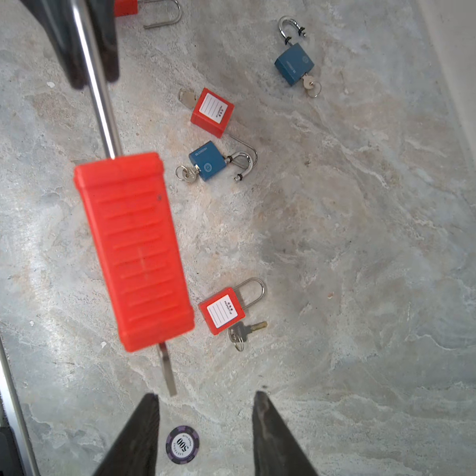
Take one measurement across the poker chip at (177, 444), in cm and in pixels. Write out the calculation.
Physical size ≈ 4.1 cm
Endpoints: (165, 444), (199, 444)
Size in the image = 199 − 165 = 34 px
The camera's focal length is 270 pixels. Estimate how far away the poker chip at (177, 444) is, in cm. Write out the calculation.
Distance from the camera = focal length × physical size ÷ size in the image = 270 × 4.1 ÷ 34 = 32.6 cm
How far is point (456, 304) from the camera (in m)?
0.407
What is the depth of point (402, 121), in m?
0.417
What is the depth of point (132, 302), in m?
0.067
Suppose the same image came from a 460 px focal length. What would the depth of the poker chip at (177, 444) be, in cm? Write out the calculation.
Distance from the camera = focal length × physical size ÷ size in the image = 460 × 4.1 ÷ 34 = 55.5 cm
